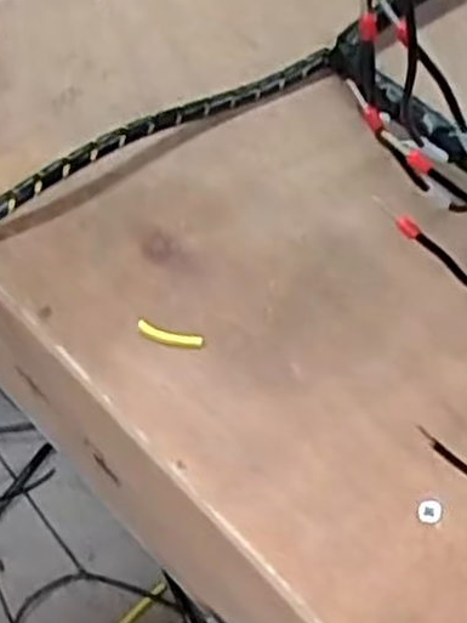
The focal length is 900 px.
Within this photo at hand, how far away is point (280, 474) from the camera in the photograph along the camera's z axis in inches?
13.12

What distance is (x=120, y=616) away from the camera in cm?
58.8

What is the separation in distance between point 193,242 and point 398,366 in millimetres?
97

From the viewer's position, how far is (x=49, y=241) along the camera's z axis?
37.2 centimetres

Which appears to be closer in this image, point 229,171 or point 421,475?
point 421,475

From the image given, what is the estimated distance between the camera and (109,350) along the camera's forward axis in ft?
1.16

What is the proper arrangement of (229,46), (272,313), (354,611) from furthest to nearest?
(229,46), (272,313), (354,611)

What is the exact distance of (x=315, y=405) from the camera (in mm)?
345

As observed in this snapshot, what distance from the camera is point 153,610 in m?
0.59

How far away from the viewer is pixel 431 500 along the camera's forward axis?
0.33 meters

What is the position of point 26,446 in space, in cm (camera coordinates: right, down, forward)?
(-15.1, 9.8, 64.3)

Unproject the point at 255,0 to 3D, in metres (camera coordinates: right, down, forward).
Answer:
(0.010, -0.147, 0.438)

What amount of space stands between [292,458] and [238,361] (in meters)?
0.04

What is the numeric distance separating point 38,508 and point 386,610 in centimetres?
36.8

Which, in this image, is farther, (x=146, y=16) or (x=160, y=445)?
(x=146, y=16)

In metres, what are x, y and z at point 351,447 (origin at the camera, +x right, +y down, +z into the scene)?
(0.044, 0.051, 0.338)

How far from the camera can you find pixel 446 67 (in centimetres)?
41.4

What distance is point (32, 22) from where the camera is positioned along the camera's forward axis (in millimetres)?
425

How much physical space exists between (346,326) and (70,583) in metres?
0.34

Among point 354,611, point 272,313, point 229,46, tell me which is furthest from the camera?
point 229,46

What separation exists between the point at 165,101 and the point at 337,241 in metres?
0.10

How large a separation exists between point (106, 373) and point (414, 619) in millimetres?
145

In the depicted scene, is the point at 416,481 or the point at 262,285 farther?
the point at 262,285
